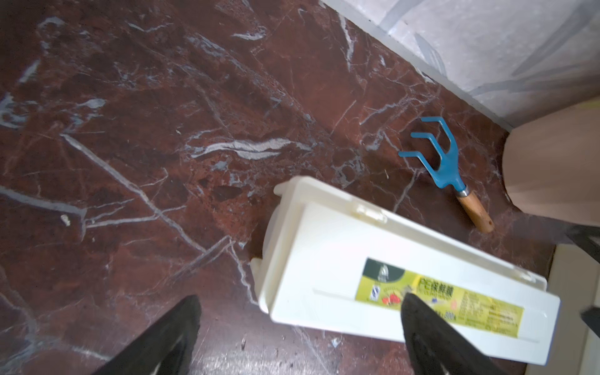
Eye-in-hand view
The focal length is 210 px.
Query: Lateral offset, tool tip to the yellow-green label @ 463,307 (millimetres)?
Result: right: 149 millimetres
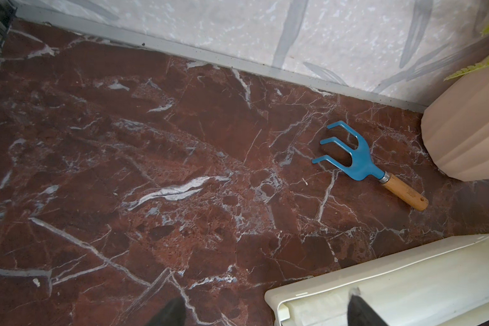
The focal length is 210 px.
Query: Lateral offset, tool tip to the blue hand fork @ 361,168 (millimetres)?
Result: right: 147 millimetres
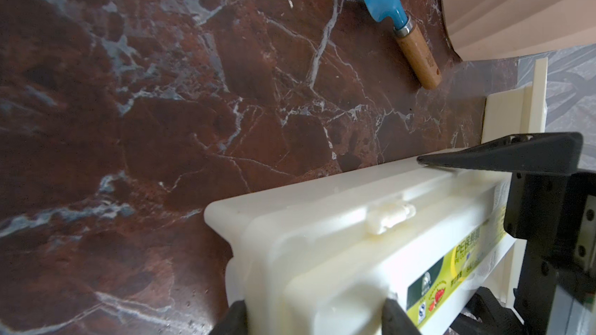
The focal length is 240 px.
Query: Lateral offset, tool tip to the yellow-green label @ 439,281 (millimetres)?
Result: right: 68 millimetres
